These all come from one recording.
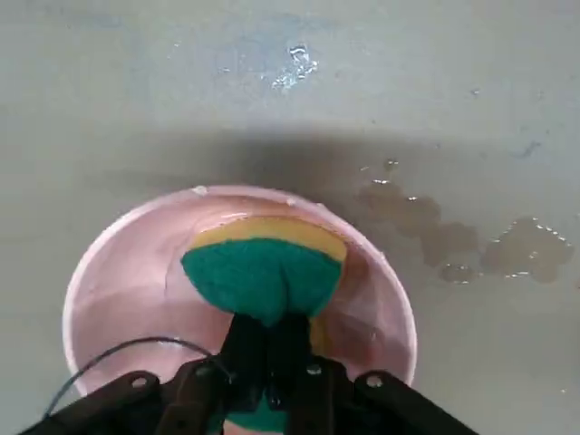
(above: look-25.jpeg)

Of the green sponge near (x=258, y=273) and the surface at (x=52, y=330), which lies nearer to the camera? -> The green sponge near (x=258, y=273) is closest.
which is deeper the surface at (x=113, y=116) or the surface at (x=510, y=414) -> The surface at (x=510, y=414).
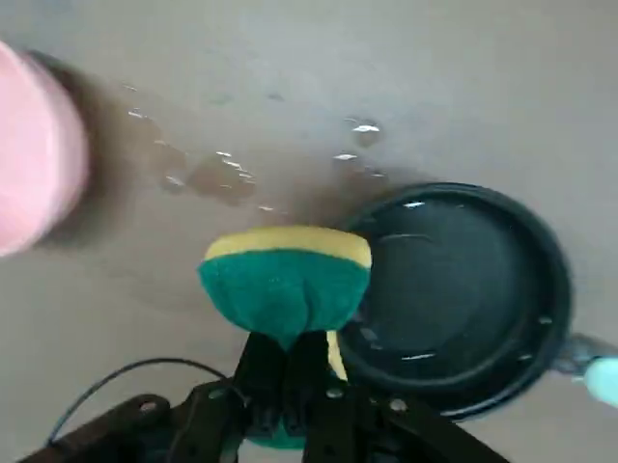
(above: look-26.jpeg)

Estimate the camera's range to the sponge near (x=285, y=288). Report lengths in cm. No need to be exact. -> Close to 14 cm.
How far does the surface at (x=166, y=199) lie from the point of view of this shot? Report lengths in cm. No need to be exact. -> It's about 26 cm away.
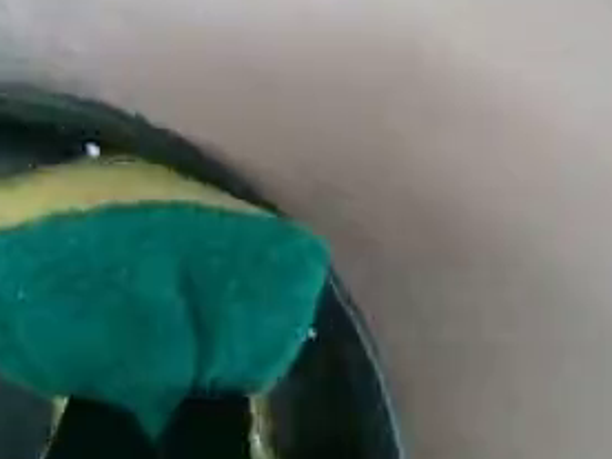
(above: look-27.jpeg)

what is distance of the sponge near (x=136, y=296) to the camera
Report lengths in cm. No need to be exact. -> Close to 14 cm.
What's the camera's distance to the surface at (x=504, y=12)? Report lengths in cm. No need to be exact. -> The camera is 17 cm from the surface at (x=504, y=12).
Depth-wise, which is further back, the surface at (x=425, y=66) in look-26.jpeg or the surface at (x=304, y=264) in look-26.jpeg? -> The surface at (x=425, y=66) in look-26.jpeg is further away.
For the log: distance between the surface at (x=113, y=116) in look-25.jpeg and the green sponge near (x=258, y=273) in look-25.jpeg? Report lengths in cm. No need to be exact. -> The distance is about 10 cm.
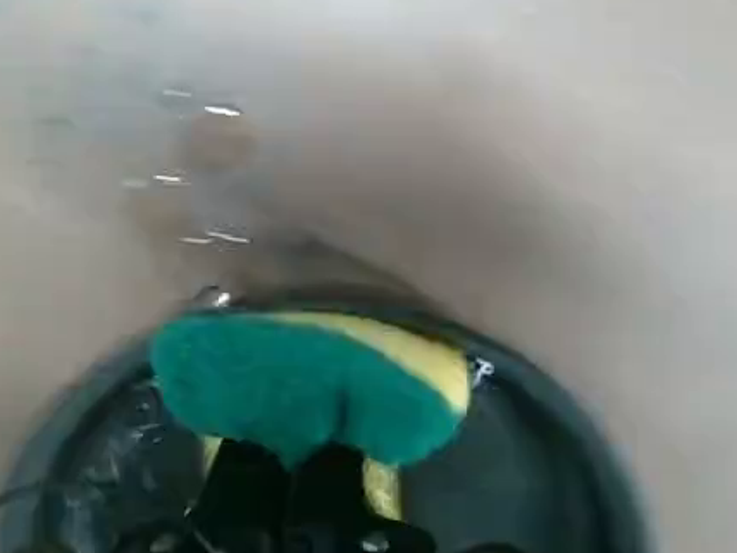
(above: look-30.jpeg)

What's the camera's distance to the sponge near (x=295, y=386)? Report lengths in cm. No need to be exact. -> 14 cm, roughly.
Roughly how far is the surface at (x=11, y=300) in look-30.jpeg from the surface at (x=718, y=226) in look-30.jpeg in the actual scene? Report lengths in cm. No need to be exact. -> approx 18 cm
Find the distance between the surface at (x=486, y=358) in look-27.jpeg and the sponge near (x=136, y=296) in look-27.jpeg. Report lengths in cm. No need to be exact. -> 9 cm or so.
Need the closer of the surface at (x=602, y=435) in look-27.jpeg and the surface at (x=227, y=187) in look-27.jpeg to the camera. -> The closer one is the surface at (x=227, y=187) in look-27.jpeg.
